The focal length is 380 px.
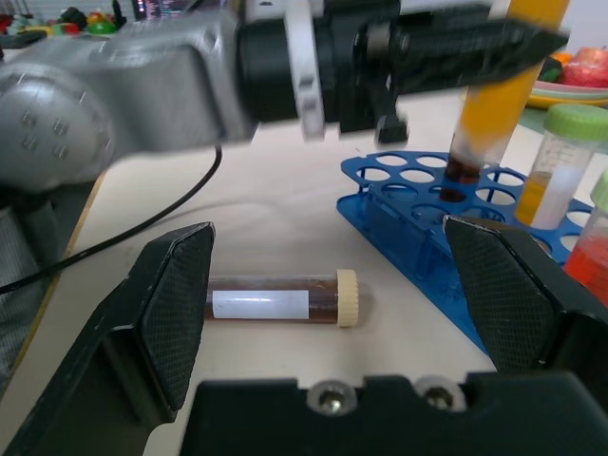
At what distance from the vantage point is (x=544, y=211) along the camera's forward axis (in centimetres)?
23.4

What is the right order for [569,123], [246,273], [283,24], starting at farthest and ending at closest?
1. [246,273]
2. [569,123]
3. [283,24]

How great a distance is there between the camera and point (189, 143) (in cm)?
16.0

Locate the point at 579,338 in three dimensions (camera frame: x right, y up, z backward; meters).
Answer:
(0.046, -0.018, -0.061)

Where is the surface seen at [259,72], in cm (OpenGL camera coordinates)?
(-1.6, 6.3, -15.2)

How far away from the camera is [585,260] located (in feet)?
0.52

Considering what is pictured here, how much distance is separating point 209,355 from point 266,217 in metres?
0.14

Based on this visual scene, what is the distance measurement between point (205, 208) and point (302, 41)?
0.692 feet

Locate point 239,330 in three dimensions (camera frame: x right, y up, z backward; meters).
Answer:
(-0.034, -0.059, -0.219)

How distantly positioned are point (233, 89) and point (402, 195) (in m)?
0.17

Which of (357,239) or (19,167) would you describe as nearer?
(19,167)

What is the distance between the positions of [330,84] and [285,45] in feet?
0.08

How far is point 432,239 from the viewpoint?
0.22 m

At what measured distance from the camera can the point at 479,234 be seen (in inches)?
3.38

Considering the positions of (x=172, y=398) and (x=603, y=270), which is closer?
(x=172, y=398)

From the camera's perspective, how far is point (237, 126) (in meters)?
0.16

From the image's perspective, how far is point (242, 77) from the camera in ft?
0.50

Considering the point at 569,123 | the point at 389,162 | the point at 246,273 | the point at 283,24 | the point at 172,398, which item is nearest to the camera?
the point at 172,398

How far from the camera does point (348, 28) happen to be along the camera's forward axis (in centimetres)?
14.4

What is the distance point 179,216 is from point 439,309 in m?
0.22

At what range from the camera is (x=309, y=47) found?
144 millimetres

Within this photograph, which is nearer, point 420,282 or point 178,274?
point 178,274

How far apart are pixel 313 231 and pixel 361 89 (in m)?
0.16
